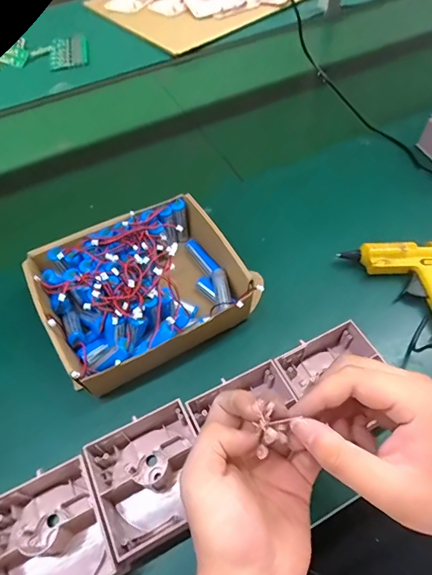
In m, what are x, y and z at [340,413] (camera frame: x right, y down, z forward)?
(0.097, 0.098, 0.305)

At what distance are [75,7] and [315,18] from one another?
1.985 ft

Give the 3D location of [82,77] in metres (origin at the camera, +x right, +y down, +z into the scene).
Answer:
(-0.279, -0.439, 0.817)

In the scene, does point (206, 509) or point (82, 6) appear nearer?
point (206, 509)

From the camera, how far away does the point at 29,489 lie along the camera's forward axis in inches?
14.45

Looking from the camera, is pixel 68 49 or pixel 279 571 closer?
pixel 279 571

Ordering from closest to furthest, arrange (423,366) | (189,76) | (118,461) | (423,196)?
(118,461) → (423,366) → (423,196) → (189,76)

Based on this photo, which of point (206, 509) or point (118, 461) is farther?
point (118, 461)

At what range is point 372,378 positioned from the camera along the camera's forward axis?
26.2 cm

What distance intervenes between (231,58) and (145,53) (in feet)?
0.60

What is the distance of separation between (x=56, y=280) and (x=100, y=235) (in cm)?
7.3

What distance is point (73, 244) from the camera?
467 millimetres

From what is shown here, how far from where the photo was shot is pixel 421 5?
3.392 ft

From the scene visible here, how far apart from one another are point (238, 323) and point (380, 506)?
27.3 cm

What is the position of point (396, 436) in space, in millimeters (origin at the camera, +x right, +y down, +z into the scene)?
(115, 95, 249)

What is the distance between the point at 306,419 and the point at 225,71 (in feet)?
2.65

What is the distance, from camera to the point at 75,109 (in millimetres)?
832

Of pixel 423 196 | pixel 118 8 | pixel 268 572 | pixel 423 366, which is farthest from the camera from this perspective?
pixel 118 8

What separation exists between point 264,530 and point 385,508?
7.7 centimetres

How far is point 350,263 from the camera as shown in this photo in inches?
20.36

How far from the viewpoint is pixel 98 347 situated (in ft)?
1.46

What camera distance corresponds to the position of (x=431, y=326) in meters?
0.48

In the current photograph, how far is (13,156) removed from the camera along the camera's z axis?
876 mm
